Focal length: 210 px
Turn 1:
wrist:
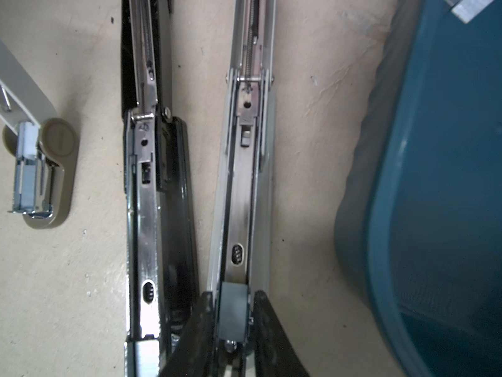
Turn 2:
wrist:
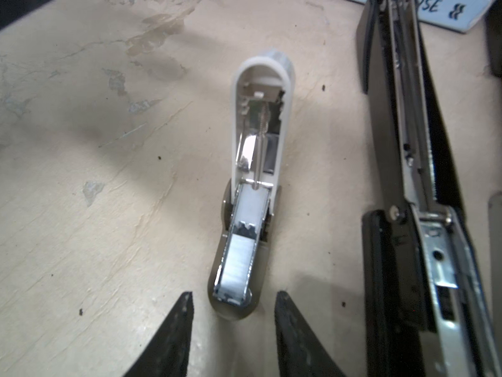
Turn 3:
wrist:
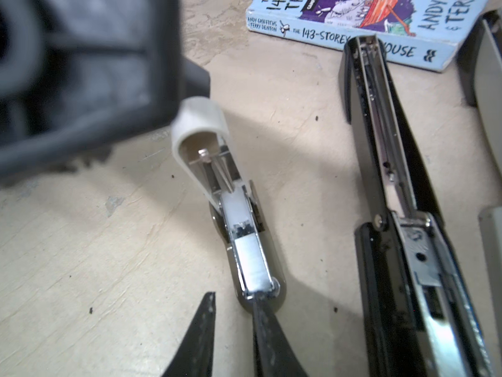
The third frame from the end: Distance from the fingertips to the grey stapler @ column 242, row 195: 0.047m.
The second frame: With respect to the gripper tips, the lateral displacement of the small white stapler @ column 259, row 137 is 0.012m right.
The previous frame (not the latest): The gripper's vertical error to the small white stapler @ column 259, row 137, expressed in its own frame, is 0.064m up.
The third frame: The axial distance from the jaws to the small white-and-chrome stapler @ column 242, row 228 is 0.032m.
